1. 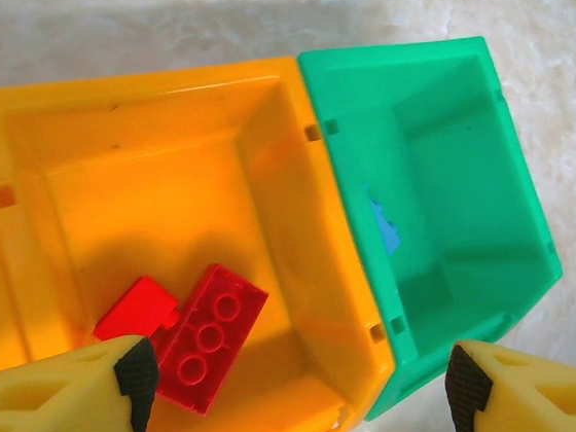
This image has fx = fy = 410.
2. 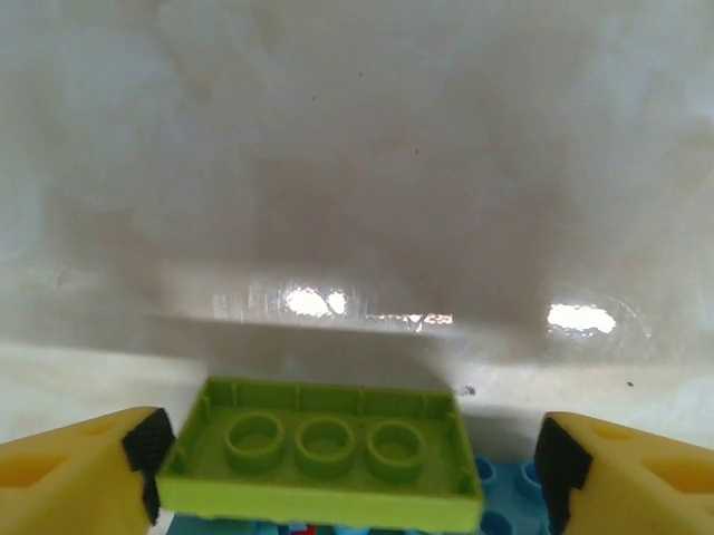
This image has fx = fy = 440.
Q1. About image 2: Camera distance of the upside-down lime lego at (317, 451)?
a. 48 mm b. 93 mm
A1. b

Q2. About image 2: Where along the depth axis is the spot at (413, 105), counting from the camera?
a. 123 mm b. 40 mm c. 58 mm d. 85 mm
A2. d

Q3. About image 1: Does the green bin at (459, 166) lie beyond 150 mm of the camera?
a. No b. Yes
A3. b

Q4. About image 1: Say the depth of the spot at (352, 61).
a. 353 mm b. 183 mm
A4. b

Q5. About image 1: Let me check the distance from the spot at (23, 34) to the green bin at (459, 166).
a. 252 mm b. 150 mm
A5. a

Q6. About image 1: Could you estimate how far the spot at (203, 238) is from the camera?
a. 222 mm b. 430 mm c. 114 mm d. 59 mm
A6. a

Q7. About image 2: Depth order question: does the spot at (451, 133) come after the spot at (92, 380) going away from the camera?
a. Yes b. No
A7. b

